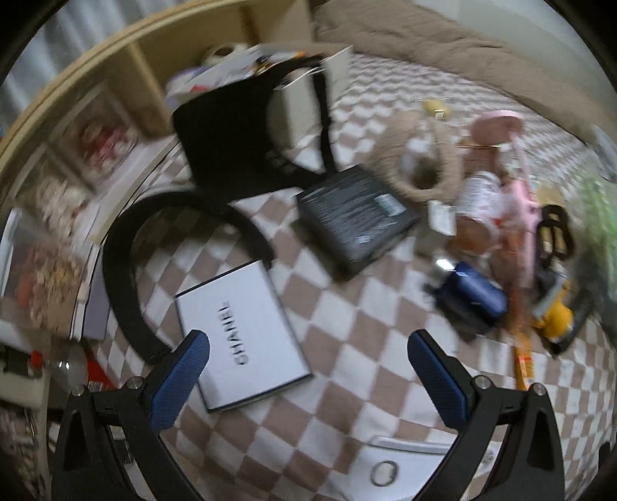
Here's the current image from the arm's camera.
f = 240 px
what is distance of the checkered bed near [347, 355] to the camera 241 mm
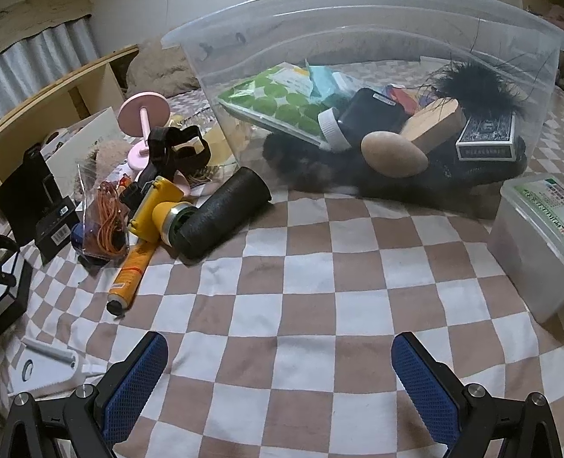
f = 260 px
what is distance of pixel [396, 357] to the camera 96 mm
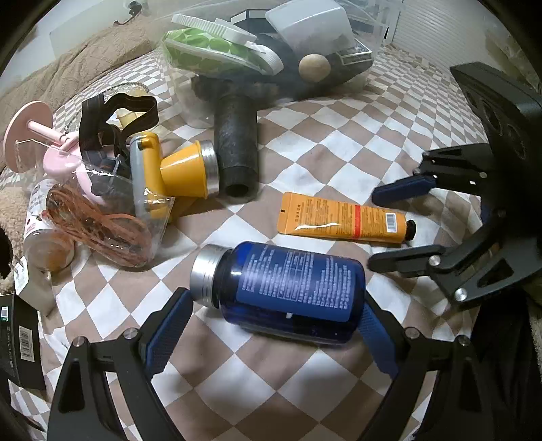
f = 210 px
what is distance of the blue bottle near [291, 288] to the camera 91 mm
